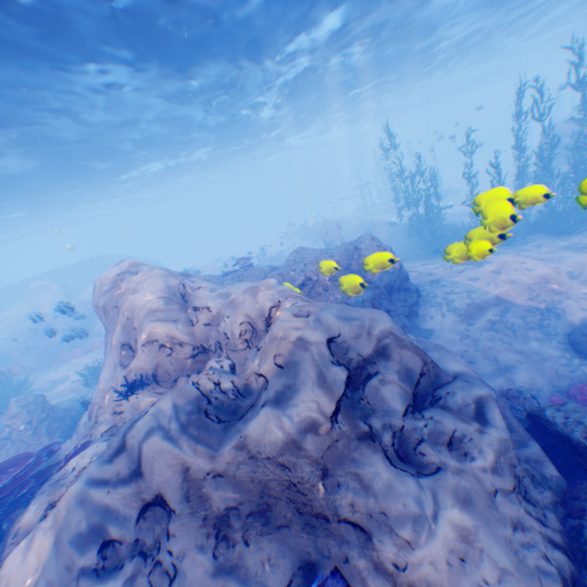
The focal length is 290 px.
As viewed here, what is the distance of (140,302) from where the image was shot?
7.64m

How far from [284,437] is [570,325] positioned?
10.4 meters

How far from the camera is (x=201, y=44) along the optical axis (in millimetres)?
12086

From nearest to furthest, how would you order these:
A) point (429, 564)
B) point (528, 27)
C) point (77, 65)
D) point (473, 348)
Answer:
point (429, 564)
point (473, 348)
point (77, 65)
point (528, 27)

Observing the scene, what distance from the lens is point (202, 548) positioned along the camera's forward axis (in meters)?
3.83

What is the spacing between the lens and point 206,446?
163 inches

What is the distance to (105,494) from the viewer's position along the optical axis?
4.22 meters

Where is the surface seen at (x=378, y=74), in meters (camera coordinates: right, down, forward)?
(6.99, -18.02, 24.17)

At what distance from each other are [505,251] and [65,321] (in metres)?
30.6

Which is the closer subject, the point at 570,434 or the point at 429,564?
the point at 429,564

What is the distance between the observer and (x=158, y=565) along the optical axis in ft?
12.9

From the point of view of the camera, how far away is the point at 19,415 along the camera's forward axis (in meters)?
11.4

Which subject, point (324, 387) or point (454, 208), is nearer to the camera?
point (324, 387)

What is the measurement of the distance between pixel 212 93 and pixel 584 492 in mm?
21309

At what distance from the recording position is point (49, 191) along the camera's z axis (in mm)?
25406

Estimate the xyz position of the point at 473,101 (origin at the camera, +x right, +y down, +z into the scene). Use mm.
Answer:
(42639, -45460, 69438)

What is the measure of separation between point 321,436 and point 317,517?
3.60ft

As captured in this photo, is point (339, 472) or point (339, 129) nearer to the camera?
point (339, 472)

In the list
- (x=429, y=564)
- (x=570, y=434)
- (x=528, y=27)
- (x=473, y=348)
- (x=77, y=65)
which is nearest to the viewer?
(x=429, y=564)

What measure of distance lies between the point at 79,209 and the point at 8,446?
35.1 metres

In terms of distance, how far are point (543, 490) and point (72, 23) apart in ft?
51.9

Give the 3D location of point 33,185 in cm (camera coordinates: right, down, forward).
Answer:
(-1993, -826, 2250)

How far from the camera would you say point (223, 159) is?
3700 centimetres
